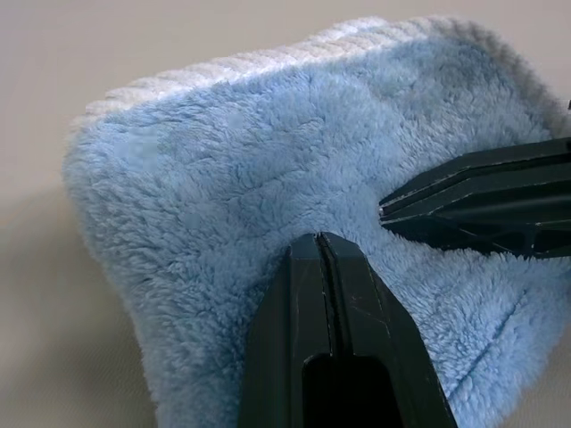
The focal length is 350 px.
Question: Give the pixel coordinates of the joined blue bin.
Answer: I don't see the joined blue bin anywhere in the frame.

